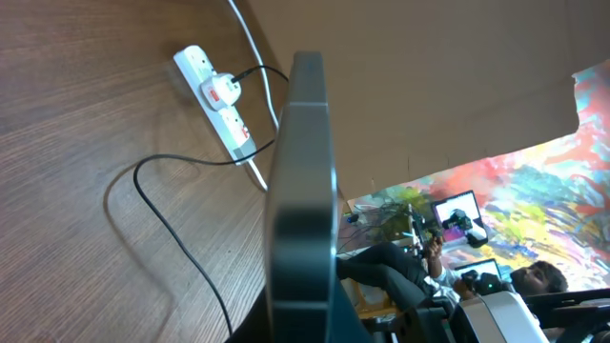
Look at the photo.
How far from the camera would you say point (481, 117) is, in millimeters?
~823 mm

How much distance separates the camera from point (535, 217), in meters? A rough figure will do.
~2.47 m

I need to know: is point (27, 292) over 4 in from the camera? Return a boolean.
True

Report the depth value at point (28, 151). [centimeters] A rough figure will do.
~27 cm

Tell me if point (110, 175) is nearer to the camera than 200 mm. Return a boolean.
False

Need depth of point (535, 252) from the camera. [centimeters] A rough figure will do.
~259 cm

